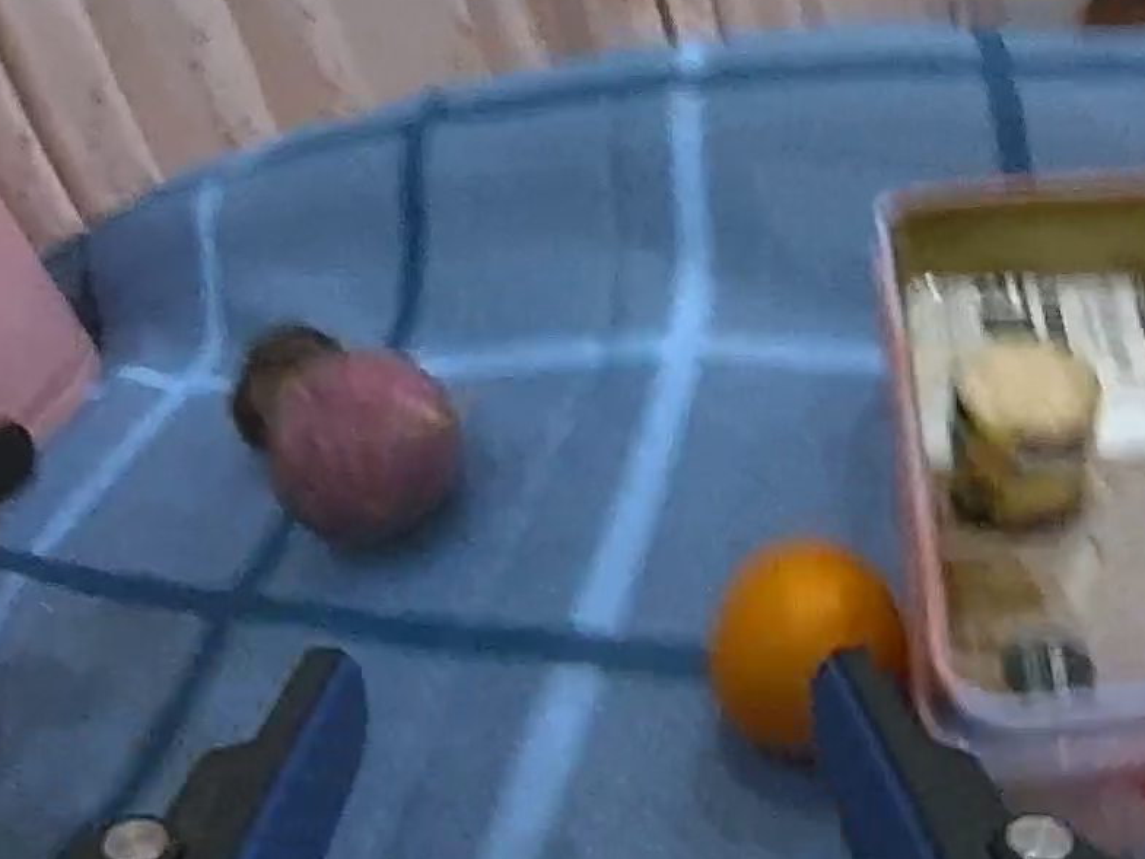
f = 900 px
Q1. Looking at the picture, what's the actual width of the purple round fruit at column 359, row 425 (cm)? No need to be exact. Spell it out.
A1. Five centimetres.

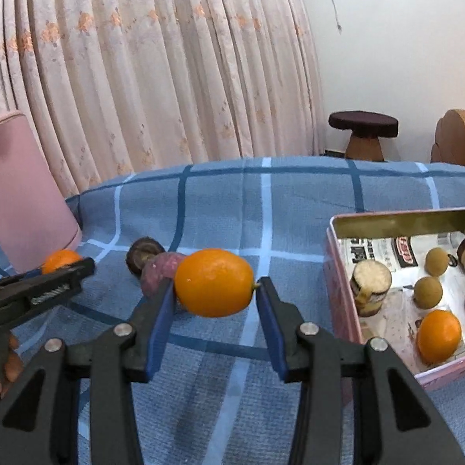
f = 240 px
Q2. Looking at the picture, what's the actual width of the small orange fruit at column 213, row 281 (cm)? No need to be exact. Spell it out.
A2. Four centimetres.

